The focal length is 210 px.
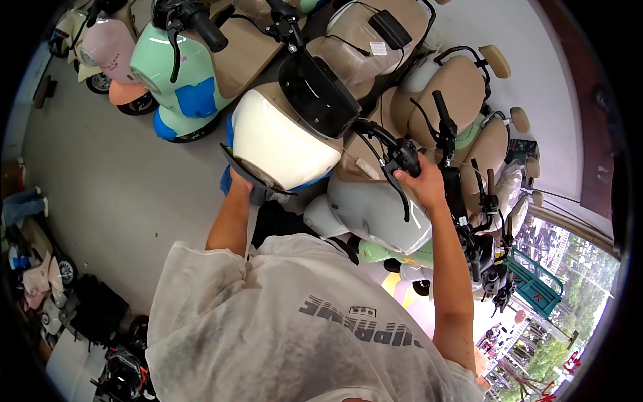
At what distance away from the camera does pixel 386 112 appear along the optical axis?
3.444ft

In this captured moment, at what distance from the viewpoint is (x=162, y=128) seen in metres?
0.787

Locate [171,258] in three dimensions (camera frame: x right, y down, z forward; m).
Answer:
(-0.234, 0.091, 0.275)

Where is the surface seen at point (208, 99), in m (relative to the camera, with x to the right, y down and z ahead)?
(-0.376, -0.374, 0.604)

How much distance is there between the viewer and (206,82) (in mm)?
520

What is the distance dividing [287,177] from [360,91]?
2.173 feet

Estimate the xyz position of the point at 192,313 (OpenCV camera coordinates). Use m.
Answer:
(-0.147, 0.133, 0.193)

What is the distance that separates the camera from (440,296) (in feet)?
1.087

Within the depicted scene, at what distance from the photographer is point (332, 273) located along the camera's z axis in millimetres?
370

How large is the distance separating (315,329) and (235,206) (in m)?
0.373

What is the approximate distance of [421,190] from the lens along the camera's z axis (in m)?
0.405

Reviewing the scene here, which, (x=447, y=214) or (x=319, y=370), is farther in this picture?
(x=447, y=214)

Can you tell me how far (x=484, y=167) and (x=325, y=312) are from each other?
3.723 ft

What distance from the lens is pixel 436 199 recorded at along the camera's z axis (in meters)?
0.391

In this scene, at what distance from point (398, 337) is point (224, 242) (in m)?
0.359

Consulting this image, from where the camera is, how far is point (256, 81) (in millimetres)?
1014

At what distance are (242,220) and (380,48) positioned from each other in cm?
79.6

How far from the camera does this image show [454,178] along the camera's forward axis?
20.98 inches

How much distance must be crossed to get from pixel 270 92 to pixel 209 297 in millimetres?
451
